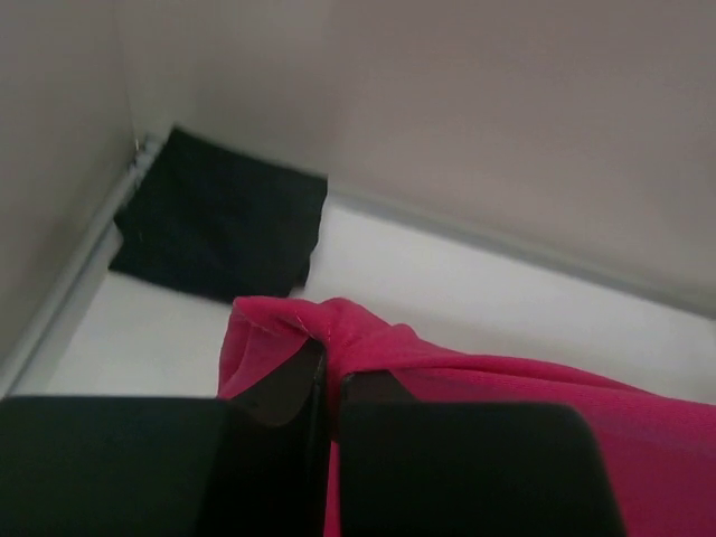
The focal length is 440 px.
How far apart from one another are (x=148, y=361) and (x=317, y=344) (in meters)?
0.392

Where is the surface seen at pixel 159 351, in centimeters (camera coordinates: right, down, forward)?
(-20.5, 8.2, 45.1)

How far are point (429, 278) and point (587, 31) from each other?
0.330 m

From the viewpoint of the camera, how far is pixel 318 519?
0.246 ft

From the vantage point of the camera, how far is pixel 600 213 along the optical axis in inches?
24.39

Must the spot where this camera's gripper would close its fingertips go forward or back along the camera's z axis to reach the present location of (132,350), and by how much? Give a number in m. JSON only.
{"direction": "forward", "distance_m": 0.295}

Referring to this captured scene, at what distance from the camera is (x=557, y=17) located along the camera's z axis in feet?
1.371

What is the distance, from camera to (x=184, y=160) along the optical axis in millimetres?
536

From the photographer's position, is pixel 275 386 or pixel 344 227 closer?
pixel 275 386

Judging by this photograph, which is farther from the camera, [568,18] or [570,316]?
[570,316]

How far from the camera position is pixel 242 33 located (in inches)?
18.53

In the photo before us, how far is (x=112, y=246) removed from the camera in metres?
0.508

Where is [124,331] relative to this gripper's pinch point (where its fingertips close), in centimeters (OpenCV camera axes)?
(-23.5, 4.4, 30.2)

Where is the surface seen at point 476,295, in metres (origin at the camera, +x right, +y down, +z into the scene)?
(0.165, 0.033, 0.616)

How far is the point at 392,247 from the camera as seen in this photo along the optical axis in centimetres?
61.9

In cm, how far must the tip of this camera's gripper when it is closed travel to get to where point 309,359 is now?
4.8

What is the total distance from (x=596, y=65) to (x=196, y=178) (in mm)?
462

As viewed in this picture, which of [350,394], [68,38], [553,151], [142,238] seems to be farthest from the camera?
[553,151]

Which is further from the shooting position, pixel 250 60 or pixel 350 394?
pixel 250 60

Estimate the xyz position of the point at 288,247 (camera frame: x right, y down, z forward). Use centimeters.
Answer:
(-8.2, -2.9, 51.5)

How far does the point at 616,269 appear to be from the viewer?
71.9 centimetres

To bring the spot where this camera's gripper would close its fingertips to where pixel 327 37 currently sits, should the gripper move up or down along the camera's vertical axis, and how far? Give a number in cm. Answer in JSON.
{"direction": "up", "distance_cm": 26.6}

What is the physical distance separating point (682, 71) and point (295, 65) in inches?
15.99

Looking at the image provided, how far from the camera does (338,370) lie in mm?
97

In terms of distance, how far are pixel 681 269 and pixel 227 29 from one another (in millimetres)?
745

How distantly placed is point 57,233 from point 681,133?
2.346 feet

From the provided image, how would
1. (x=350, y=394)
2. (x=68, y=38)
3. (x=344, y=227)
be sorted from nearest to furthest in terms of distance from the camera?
1. (x=350, y=394)
2. (x=68, y=38)
3. (x=344, y=227)
